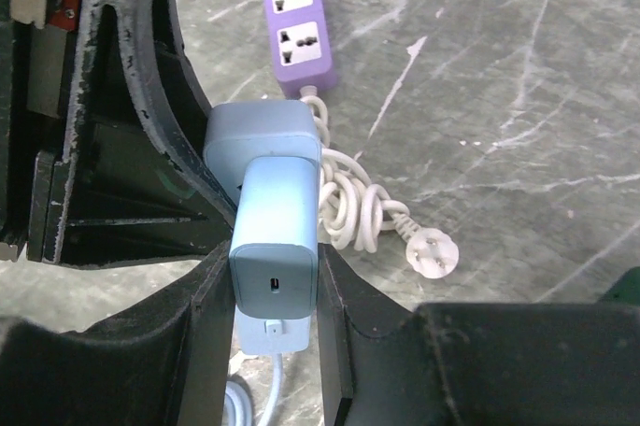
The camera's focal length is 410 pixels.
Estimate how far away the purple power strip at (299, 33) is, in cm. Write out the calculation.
Physical size ~ 4.8 cm
Edge pixels: (270, 39), (326, 28)
Size in the image = sqrt((326 - 270)**2 + (39 - 28)**2) = 57 px
Distance = focal length * physical size / size in the image = 410 * 4.8 / 57 = 34.5 cm
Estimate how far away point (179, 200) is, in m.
0.149
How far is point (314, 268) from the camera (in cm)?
12.4
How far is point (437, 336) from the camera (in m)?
0.034
